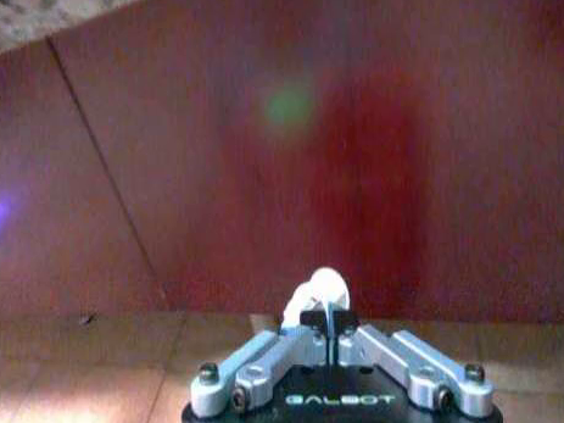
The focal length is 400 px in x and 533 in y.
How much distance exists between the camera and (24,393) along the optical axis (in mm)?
892

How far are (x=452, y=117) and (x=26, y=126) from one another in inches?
20.28

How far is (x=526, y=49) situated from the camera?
1.113 feet

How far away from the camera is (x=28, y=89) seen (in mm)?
490

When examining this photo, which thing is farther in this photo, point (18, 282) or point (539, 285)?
point (18, 282)

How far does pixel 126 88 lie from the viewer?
0.457m

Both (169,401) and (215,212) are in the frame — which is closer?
(215,212)

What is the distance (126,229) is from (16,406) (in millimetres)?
536

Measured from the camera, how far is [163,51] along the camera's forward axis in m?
0.423

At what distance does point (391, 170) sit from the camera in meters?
0.433

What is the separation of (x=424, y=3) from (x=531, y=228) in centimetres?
23.5

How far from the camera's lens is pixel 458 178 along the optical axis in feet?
1.373

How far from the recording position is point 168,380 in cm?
81.9

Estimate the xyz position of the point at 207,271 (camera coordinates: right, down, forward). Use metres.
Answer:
(-0.108, 0.065, 0.586)

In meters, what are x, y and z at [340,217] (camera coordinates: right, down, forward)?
(0.071, 0.006, 0.482)

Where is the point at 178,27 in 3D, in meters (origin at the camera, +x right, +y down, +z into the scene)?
(-0.106, -0.141, 0.405)

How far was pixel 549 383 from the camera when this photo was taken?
633mm

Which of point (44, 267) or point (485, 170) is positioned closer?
point (485, 170)

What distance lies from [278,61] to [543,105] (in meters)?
0.260

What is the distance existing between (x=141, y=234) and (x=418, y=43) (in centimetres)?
41.7

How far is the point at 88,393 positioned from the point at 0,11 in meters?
0.696
